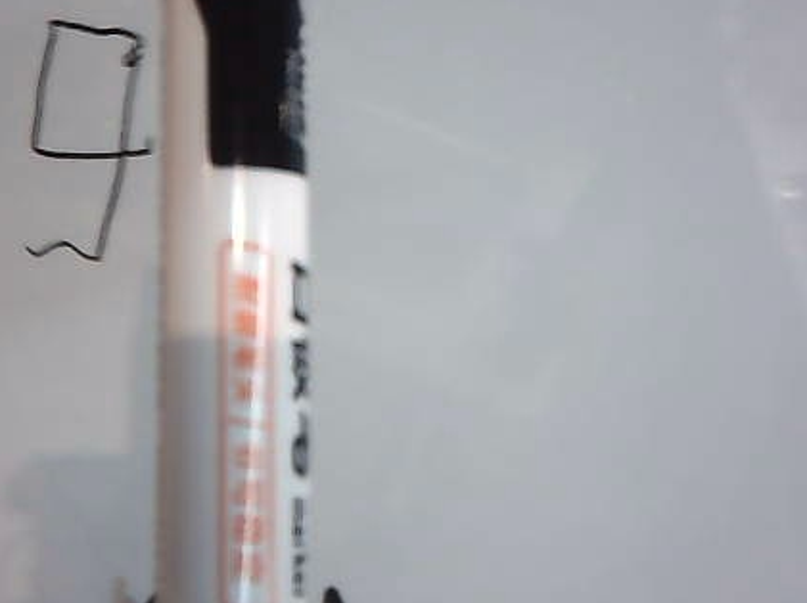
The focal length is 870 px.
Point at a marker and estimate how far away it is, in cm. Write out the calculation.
Location: (234, 309)
Edges: (163, 269), (307, 269)
Apparent span = 307 - 163 = 144 px
Actual span ≈ 1.4 cm
Depth = focal length · actual span / apparent span = 870 · 1.4 / 144 = 8.5 cm
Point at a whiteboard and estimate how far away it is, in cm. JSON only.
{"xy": [589, 251], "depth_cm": 36.2}
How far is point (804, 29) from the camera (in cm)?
30.0
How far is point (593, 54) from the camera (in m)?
0.33
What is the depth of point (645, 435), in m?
0.39
